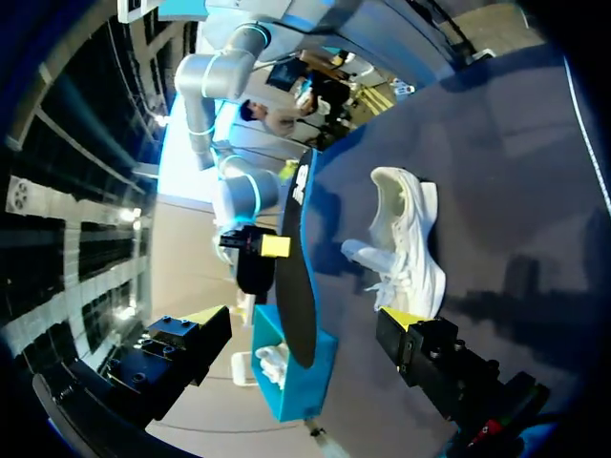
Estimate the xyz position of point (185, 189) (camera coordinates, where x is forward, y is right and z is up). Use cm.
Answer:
(179.4, -121.7, 45.8)

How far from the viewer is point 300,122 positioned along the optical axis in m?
1.805

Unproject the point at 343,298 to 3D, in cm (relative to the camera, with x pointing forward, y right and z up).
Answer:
(51.2, 10.5, -17.1)

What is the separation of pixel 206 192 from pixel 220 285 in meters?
1.165

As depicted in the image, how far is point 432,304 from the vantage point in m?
0.255

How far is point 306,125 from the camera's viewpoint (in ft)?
6.077

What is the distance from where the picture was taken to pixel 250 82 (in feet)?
6.825

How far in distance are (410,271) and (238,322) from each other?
8.966ft

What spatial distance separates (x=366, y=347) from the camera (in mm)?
395

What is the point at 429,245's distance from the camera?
0.316m

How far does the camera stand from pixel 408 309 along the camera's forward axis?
0.266 meters

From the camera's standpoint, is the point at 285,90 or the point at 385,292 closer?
the point at 385,292

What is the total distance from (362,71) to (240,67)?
183.3cm

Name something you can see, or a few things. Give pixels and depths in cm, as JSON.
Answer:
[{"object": "shoe", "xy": [407, 248], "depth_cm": 26.0}, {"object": "insole", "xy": [290, 277], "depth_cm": 21.9}]

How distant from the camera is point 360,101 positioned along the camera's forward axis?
1897 mm

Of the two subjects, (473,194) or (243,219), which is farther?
(243,219)

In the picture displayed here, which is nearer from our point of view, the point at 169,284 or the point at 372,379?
the point at 372,379

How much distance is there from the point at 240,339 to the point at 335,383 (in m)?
2.315
